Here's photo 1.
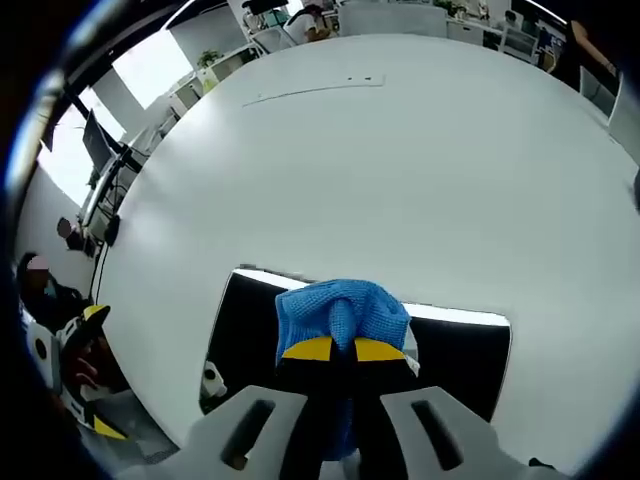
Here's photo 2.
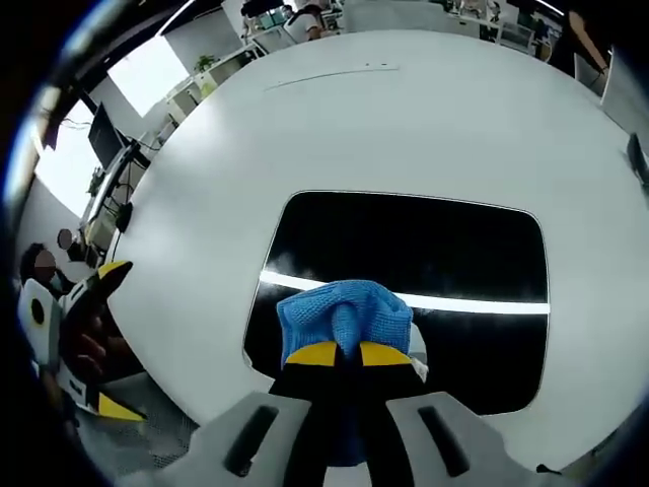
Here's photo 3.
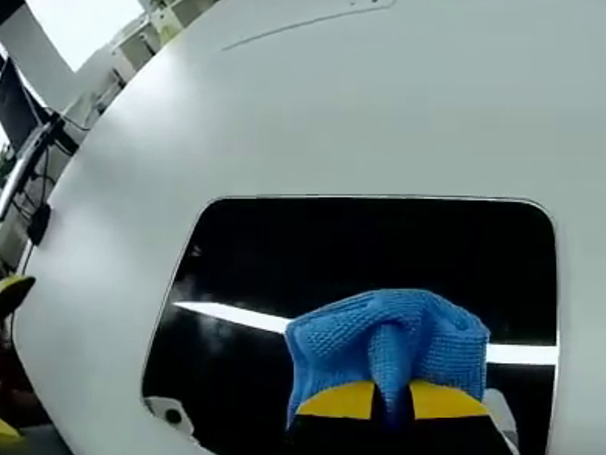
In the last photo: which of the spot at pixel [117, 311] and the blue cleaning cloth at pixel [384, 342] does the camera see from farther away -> spot at pixel [117, 311]
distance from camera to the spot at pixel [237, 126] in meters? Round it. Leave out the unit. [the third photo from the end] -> 0.31
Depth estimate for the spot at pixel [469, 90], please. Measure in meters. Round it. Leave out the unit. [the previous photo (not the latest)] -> 0.22
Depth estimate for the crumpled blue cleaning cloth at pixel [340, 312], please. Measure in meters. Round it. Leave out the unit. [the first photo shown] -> 0.11
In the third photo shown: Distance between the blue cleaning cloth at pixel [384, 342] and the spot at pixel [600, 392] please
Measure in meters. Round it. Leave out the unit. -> 0.10
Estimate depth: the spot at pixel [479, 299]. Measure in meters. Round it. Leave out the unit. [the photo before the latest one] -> 0.12
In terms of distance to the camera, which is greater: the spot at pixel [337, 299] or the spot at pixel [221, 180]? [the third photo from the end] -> spot at pixel [221, 180]
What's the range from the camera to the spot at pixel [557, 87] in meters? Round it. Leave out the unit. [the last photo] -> 0.17
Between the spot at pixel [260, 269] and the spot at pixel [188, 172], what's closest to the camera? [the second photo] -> spot at pixel [260, 269]
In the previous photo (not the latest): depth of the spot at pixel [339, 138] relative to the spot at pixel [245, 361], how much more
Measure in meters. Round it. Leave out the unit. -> 0.08
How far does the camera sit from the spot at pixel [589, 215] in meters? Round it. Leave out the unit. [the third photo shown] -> 0.12
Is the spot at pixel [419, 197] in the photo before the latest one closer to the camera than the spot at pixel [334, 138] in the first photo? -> yes
